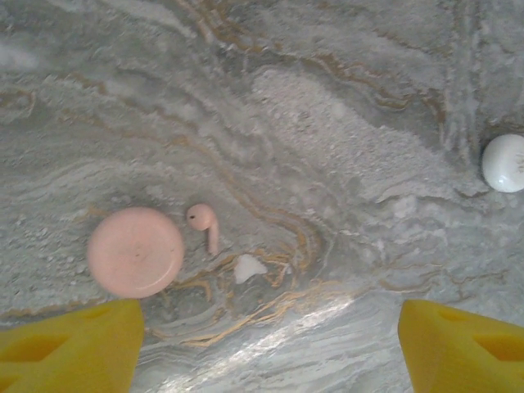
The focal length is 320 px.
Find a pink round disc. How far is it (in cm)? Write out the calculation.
Pixel: (135, 251)
Edge pixels: (87, 252), (183, 252)
Span in pixels = 183 − 87 = 96 px
Real span ≈ 4.8 cm
Depth = focal length × real span / span in pixels = 320 × 4.8 / 96 = 16.0 cm
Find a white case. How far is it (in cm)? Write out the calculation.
Pixel: (505, 163)
Edge pixels: (502, 135), (502, 191)
Span in pixels = 191 − 135 = 56 px
Real span ≈ 4.8 cm
Depth = focal length × real span / span in pixels = 320 × 4.8 / 56 = 27.4 cm
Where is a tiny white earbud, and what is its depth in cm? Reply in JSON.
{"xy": [201, 218], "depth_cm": 18.8}
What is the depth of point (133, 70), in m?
0.185
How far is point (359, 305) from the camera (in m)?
0.239
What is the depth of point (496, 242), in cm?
28.7
